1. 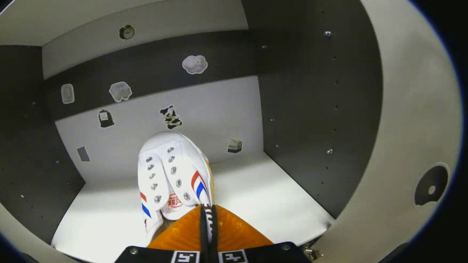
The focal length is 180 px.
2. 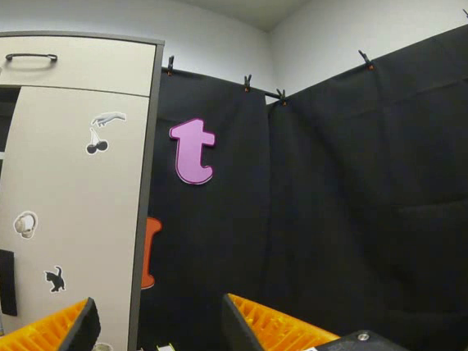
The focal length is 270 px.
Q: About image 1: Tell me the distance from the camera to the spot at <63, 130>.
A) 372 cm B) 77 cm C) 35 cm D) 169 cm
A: C
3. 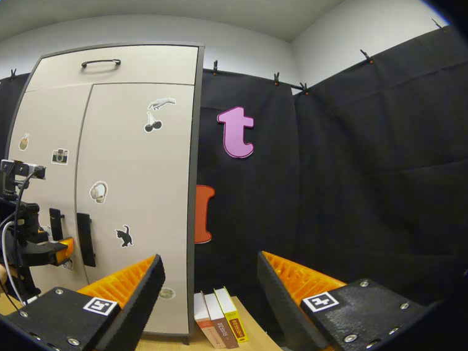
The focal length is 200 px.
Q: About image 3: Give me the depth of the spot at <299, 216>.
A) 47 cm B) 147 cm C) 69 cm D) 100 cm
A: D
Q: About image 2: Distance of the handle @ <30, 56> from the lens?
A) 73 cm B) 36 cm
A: B
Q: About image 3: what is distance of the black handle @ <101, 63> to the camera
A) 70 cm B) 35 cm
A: B
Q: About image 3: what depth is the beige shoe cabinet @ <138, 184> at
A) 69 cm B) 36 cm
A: B
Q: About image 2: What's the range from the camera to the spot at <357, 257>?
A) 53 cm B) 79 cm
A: B
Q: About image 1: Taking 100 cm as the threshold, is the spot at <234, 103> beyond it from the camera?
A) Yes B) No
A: B
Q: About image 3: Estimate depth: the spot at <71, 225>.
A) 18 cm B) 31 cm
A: B
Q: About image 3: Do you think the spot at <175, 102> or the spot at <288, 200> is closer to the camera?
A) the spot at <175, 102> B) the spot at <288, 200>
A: A
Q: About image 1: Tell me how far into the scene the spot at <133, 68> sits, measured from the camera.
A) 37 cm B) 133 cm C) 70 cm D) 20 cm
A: A
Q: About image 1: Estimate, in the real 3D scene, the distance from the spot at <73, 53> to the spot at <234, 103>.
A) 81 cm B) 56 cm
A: B
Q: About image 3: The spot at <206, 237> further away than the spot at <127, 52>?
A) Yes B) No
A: A
